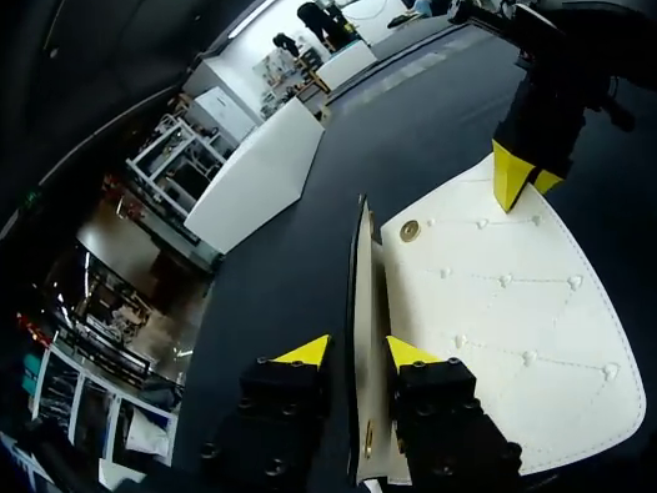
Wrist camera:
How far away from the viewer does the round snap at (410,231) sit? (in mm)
203 millimeters.

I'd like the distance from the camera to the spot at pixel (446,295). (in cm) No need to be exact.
15 centimeters.

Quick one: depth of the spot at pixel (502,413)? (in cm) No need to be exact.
9 centimeters.

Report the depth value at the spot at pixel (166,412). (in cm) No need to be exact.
163 centimeters.

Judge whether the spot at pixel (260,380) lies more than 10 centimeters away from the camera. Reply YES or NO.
NO.

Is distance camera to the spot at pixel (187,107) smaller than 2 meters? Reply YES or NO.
NO.

